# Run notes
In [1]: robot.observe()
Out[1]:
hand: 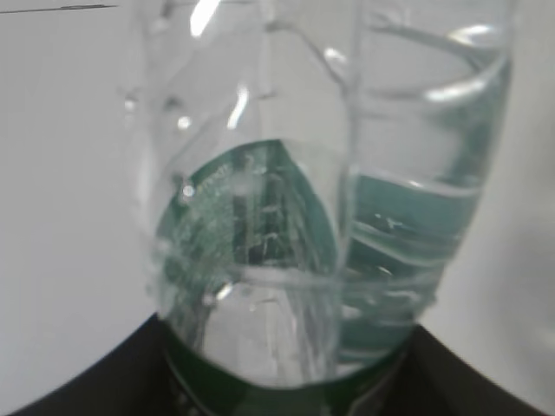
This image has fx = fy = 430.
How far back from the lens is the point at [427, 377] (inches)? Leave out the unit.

3.0

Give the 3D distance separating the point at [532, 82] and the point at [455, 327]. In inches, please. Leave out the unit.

4.8

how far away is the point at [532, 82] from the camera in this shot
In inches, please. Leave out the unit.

5.9

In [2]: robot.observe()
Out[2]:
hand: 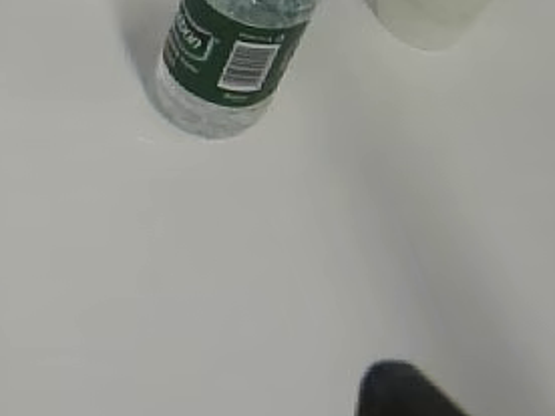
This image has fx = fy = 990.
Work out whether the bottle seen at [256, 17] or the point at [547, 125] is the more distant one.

point at [547, 125]

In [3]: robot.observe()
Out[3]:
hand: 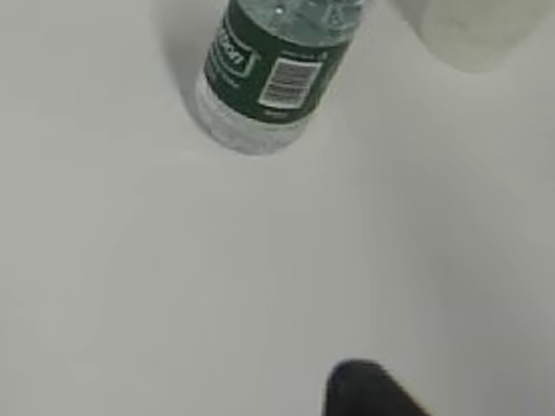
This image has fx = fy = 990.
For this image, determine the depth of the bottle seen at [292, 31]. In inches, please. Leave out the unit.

16.8

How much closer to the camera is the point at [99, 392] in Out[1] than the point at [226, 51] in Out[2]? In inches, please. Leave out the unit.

14.5

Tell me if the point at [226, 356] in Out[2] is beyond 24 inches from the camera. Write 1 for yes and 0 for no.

0

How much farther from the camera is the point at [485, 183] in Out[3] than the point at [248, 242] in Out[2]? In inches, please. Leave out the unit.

2.9

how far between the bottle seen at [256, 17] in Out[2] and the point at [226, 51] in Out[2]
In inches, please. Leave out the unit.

0.9

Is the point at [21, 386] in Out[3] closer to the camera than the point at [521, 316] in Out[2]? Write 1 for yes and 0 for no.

1

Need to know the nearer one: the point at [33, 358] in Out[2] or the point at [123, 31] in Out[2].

point at [33, 358] in Out[2]

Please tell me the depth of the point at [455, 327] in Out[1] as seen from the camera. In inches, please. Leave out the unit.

8.3

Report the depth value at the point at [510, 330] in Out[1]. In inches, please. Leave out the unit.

6.7

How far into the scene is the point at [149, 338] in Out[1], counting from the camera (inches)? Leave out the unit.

3.5

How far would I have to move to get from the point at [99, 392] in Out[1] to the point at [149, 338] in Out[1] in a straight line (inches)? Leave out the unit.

0.7

